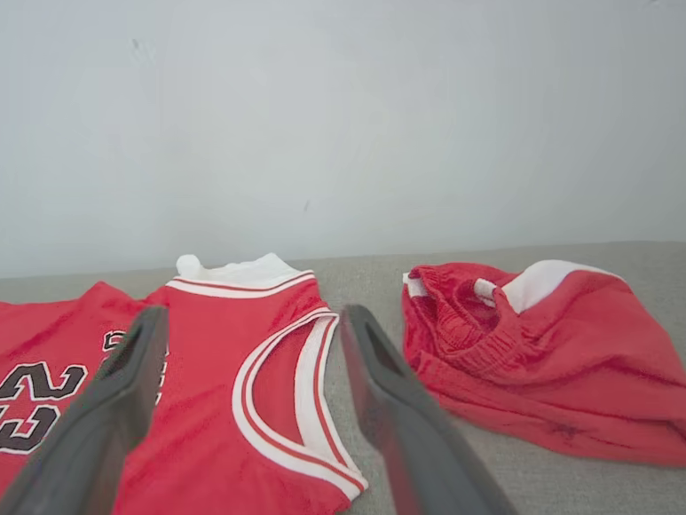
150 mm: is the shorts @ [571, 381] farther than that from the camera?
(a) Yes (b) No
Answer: a
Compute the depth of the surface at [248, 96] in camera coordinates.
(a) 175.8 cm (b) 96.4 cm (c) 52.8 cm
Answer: c
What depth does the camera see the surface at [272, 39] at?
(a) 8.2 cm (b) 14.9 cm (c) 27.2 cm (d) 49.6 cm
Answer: d
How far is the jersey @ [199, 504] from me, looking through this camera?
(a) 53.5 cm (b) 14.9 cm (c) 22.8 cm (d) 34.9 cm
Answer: c
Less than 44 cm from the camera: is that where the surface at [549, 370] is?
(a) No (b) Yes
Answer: b
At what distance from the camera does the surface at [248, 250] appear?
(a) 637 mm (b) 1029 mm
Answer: a
